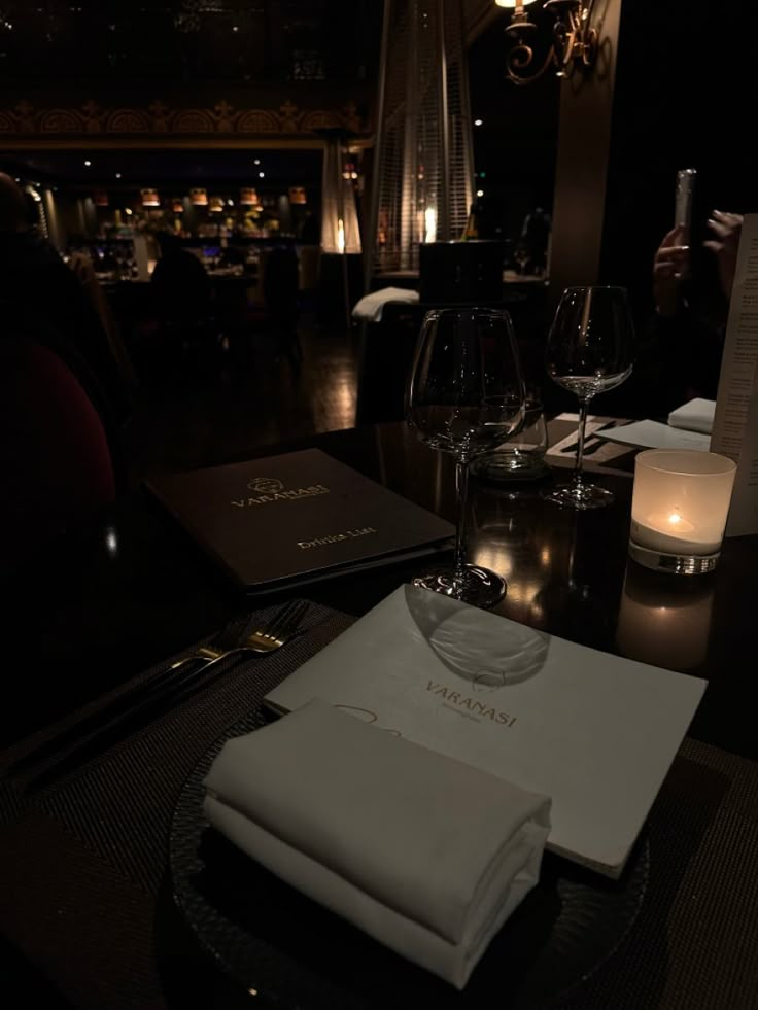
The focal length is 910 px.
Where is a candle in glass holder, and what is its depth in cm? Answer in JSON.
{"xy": [680, 509], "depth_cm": 69.2}
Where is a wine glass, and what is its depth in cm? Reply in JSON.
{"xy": [466, 417], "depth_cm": 65.2}
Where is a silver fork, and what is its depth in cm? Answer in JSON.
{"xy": [169, 683], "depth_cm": 56.2}
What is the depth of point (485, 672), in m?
0.512
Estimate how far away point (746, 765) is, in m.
0.507
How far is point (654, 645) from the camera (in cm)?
61.5
